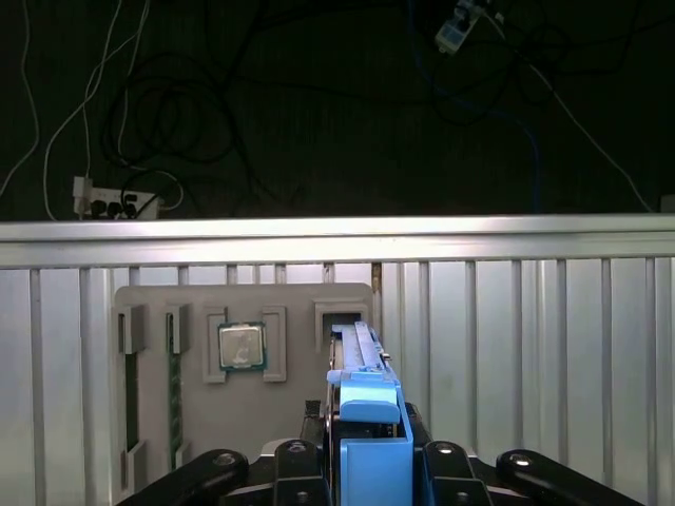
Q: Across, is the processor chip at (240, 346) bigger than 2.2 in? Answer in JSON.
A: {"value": false}
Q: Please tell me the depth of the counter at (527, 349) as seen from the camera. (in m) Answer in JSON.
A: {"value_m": 0.356}
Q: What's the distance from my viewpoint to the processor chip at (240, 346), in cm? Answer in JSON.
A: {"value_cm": 32.5}
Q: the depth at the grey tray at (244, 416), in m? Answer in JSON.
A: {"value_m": 0.338}
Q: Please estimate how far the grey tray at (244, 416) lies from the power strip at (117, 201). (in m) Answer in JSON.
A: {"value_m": 1.008}
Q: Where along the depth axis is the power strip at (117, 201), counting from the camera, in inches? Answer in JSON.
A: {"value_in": 45.1}
